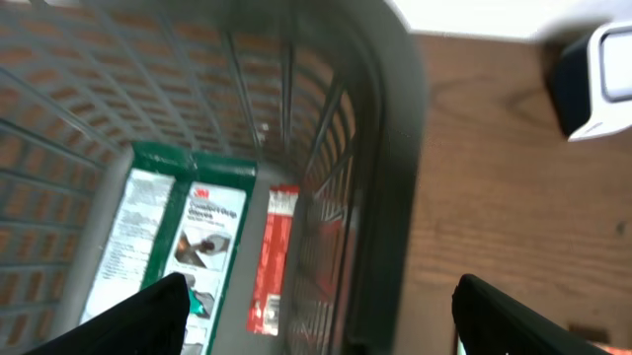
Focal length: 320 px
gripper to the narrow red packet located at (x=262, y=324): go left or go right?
left
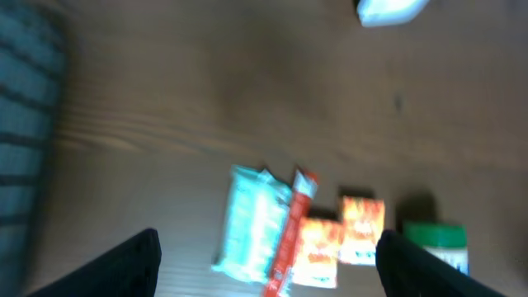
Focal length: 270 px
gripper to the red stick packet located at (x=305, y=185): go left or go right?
right
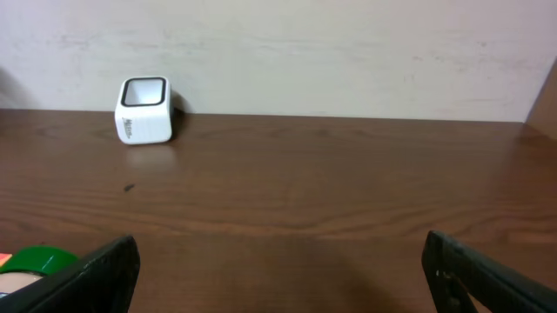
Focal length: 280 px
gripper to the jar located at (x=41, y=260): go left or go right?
left
